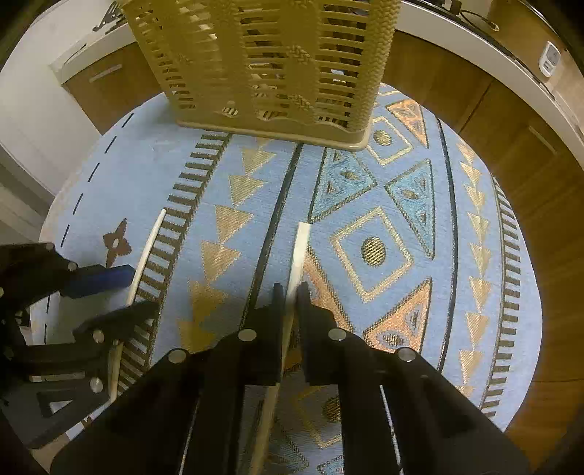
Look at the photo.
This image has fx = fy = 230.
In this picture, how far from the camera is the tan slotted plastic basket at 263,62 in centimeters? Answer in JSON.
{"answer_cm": 10.6}
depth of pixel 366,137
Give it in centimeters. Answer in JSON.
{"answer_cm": 16.2}
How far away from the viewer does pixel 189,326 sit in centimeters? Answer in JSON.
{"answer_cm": 12.4}
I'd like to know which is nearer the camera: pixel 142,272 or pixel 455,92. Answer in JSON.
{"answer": "pixel 142,272"}
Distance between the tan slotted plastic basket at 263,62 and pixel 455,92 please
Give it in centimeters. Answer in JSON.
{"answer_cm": 35.6}
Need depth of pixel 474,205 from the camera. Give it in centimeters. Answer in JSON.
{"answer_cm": 14.3}
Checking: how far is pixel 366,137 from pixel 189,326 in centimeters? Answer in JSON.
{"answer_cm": 19.0}
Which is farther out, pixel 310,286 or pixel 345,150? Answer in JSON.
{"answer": "pixel 345,150"}
